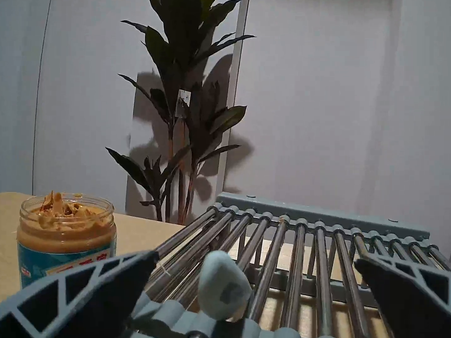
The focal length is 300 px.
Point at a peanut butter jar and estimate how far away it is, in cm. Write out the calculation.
Position in the image: (66, 229)
Edges: (17, 242), (116, 231)
Size in the image = √((116 − 17)² + (242 − 231)²) = 100 px
True size ≈ 7.2 cm
Depth = focal length × true size / size in the image = 300 × 7.2 / 100 = 21.6 cm
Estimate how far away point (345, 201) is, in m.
1.729
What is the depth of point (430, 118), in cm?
146.2
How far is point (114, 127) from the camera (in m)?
1.770
